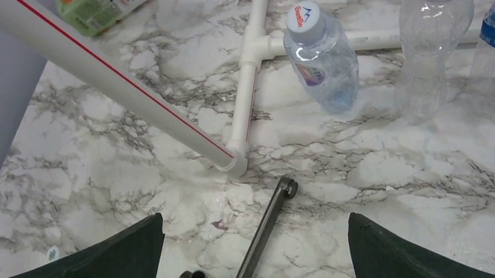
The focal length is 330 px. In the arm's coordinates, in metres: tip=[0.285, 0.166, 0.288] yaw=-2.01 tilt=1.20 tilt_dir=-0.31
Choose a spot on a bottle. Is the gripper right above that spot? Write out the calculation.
Bottle: at (322, 57)
Going straight down, the gripper lands at: (337, 260)
Error right in the picture: about 0.022 m, ignoring height (the point only appears left of the landing spot because of the viewpoint)
Error up in the picture: about 0.175 m
Picture right, in the arm's axes = (cos(yaw), sin(yaw)) = (cos(-2.01), sin(-2.01)) = (-0.425, -0.905)
Picture up, in the arm's axes = (-sin(yaw), cos(yaw)) = (0.905, -0.425)
Move = error right * picture right + error up * picture up = 0.022 * (-0.425, -0.905) + 0.175 * (0.905, -0.425) = (0.149, -0.094) m
Goal = tip + move = (0.285, 0.166) + (0.149, -0.094) = (0.434, 0.072) m
Distance to move = sqrt(0.149^2 + (-0.094)^2) = 0.176 m
Lined up (within 0.02 m)? 0.176 >= 0.02, so no
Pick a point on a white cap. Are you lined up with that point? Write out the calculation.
White cap: at (306, 21)
Going straight down, the gripper lands at: (337, 260)
Error right in the picture: about 0.015 m, ignoring height (the point only appears left of the landing spot because of the viewpoint)
Error up in the picture: about 0.189 m
Picture right, in the arm's axes = (cos(yaw), sin(yaw)) = (cos(-2.01), sin(-2.01)) = (-0.425, -0.905)
Picture up, in the arm's axes = (-sin(yaw), cos(yaw)) = (0.905, -0.425)
Move = error right * picture right + error up * picture up = 0.015 * (-0.425, -0.905) + 0.189 * (0.905, -0.425) = (0.165, -0.094) m
Goal = tip + move = (0.285, 0.166) + (0.165, -0.094) = (0.450, 0.072) m
Distance to move = sqrt(0.165^2 + (-0.094)^2) = 0.190 m
Lined up (within 0.02 m)? 0.190 >= 0.02, so no
